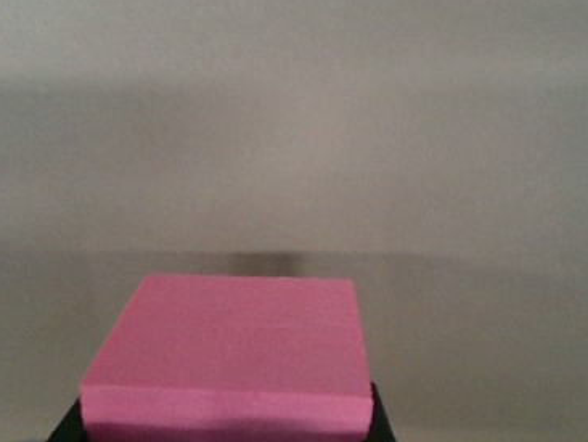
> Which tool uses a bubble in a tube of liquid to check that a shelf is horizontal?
A spirit level
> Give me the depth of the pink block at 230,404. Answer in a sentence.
From the viewpoint of this photo, the pink block at 230,404 is 125mm away.
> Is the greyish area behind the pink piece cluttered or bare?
The greyish area looks bare.
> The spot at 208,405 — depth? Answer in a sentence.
The estimated depth of the spot at 208,405 from the camera is 125mm.
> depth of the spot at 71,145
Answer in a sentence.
In this image, the depth of the spot at 71,145 is roughly 206mm.
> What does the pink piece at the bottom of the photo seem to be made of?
Foam or a similar soft material
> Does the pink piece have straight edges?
Yes, it does
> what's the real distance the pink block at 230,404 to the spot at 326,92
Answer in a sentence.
The real-world distance between the pink block at 230,404 and the spot at 326,92 is approximately 112mm.
